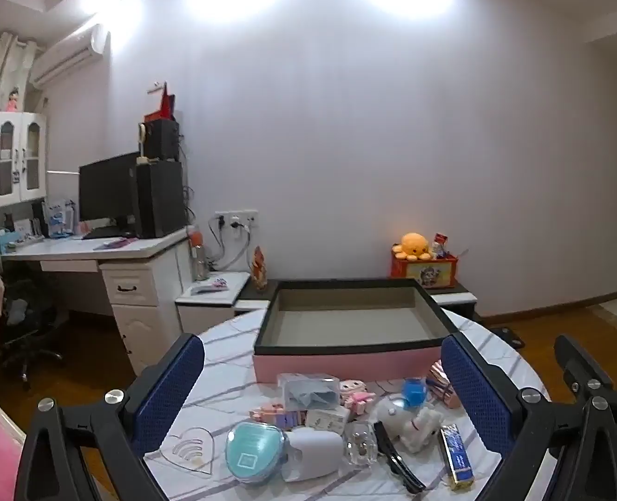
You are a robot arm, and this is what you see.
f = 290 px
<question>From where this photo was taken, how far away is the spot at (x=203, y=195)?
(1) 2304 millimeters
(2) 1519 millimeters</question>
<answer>2</answer>
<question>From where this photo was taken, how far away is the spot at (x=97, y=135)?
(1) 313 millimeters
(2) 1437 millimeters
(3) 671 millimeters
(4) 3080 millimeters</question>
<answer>2</answer>
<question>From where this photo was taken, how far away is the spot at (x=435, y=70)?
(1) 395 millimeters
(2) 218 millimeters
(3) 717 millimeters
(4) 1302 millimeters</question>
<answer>4</answer>
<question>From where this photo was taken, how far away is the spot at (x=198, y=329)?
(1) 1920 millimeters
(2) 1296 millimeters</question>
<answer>2</answer>
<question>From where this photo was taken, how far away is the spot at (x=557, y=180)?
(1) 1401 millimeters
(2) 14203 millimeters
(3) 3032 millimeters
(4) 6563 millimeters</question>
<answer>1</answer>
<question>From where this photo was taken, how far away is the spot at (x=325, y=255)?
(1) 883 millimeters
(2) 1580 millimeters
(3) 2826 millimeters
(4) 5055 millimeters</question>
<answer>2</answer>
